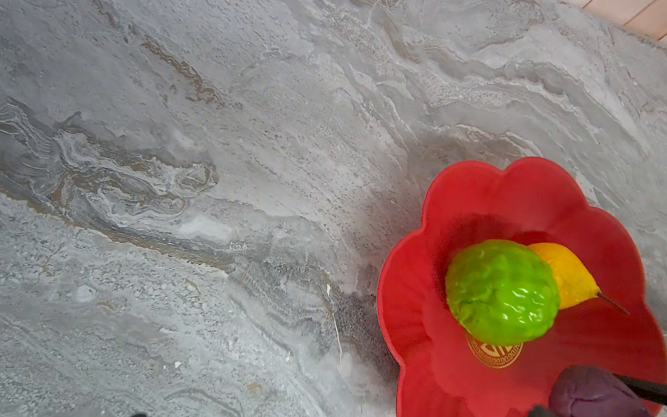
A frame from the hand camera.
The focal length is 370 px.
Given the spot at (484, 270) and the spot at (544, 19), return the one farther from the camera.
spot at (544, 19)
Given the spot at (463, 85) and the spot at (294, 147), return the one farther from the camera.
spot at (463, 85)
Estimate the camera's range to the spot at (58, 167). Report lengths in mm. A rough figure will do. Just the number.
247
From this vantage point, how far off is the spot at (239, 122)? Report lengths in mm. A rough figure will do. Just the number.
290
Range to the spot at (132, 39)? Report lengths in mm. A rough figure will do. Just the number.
282
